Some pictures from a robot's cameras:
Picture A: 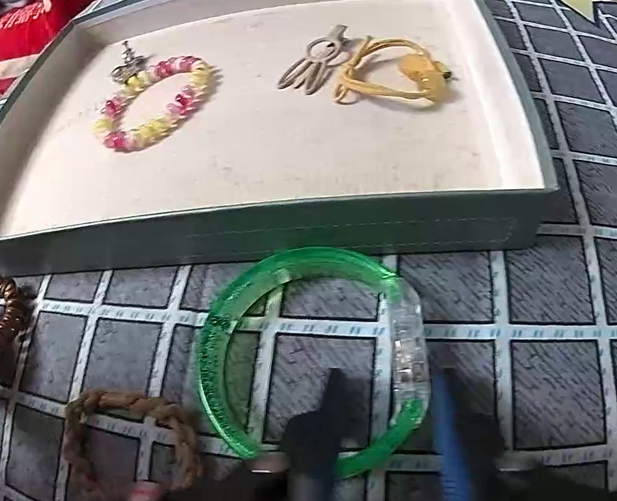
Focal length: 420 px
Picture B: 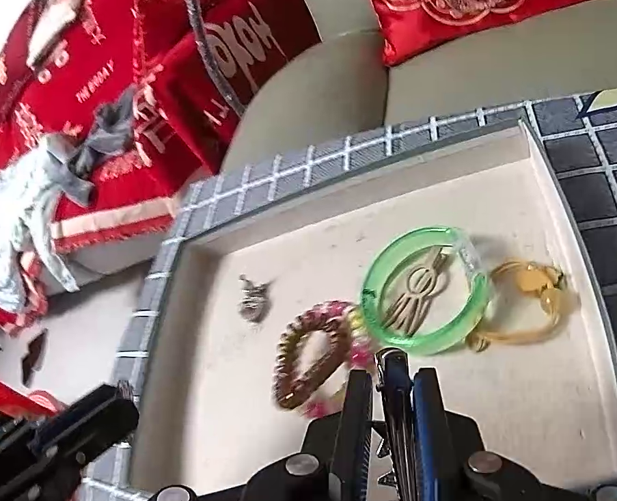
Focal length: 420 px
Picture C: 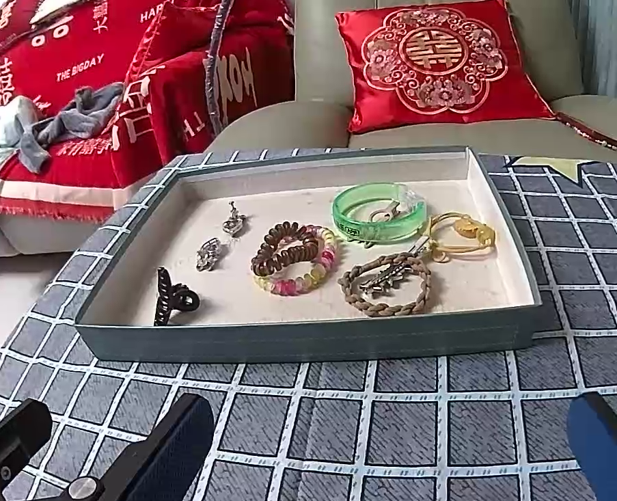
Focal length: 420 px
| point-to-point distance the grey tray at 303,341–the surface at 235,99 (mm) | 1024 |
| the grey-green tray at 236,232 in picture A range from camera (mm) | 138 |
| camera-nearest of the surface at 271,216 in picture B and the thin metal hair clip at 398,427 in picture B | thin metal hair clip at 398,427 in picture B |
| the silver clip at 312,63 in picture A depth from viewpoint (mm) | 207 |
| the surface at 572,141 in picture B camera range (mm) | 238 |
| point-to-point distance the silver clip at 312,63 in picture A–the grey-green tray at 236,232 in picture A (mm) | 117 |
